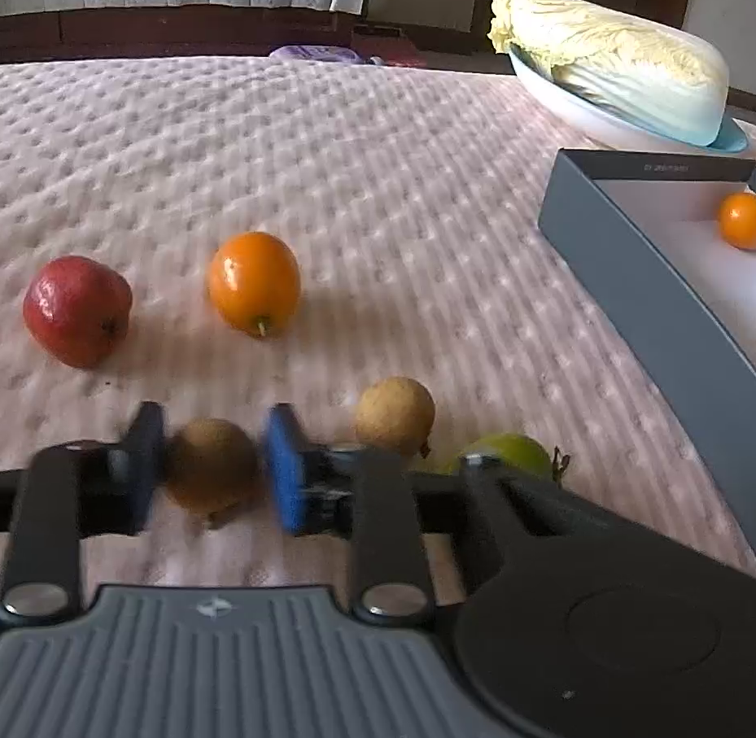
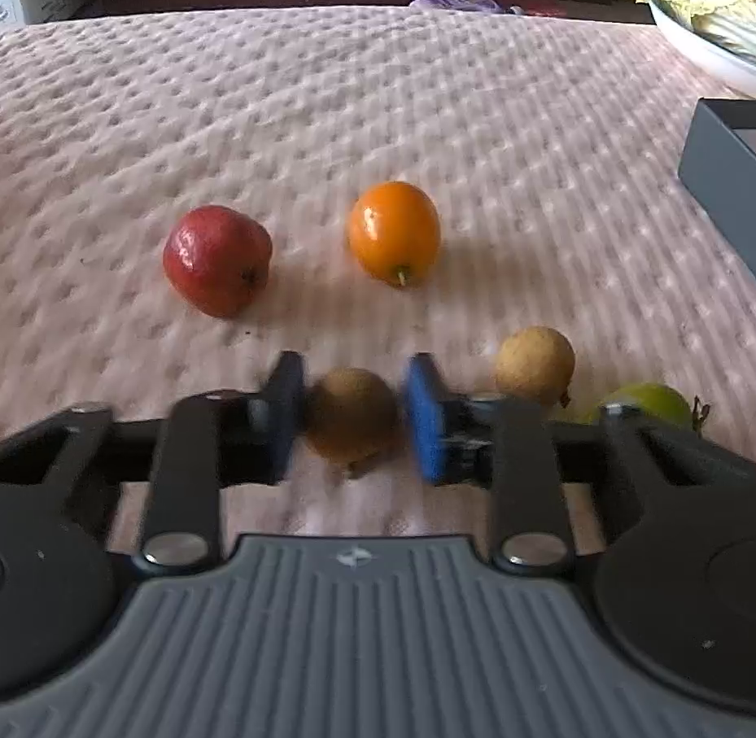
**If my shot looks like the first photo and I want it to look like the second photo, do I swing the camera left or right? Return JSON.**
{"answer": "left"}

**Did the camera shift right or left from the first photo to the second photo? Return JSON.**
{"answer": "left"}

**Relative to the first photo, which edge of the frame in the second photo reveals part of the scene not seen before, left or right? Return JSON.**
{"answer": "left"}

